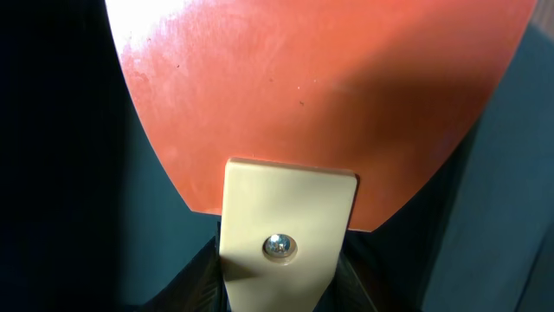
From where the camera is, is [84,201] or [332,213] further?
[84,201]

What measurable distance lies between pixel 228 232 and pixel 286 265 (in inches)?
0.73

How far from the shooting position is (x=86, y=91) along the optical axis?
0.514 ft

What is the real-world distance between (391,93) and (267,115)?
0.092 feet

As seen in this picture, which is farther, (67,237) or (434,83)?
(67,237)

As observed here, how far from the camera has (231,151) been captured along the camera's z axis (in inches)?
2.76

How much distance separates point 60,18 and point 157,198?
11.1 cm

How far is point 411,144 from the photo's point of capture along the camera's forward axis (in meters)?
0.068

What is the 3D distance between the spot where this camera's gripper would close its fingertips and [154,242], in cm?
12.2

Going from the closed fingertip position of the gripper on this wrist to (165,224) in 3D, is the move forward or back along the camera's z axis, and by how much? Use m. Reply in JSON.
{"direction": "forward", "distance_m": 0.087}

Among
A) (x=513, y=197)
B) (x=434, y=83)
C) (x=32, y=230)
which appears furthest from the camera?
(x=513, y=197)

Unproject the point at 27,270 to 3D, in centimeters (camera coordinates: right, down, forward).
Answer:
(-15.7, 7.4, 17.7)

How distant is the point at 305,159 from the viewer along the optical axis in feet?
0.228

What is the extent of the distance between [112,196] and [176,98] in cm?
13.9

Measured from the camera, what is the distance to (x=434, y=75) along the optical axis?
6.0 cm

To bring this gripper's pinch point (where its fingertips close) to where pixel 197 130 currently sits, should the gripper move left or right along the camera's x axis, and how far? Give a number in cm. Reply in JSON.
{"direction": "left", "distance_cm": 1.9}

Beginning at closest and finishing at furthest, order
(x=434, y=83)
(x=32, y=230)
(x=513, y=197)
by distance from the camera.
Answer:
(x=434, y=83) < (x=32, y=230) < (x=513, y=197)

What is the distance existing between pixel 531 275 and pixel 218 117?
0.963 feet

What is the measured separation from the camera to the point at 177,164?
7.3 centimetres

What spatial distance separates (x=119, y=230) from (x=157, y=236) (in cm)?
2.4

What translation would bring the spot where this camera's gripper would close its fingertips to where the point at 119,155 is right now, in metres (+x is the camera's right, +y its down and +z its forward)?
(-0.092, -0.034, 0.072)

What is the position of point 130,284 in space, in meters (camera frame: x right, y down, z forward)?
(-0.098, 0.088, 0.189)

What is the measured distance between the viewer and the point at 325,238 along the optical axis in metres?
0.074

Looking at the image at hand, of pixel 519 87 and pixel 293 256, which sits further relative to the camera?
pixel 519 87

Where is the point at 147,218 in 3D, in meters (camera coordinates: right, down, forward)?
(-0.082, 0.041, 0.180)

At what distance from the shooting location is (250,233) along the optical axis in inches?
2.88

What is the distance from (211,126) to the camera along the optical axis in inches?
2.67
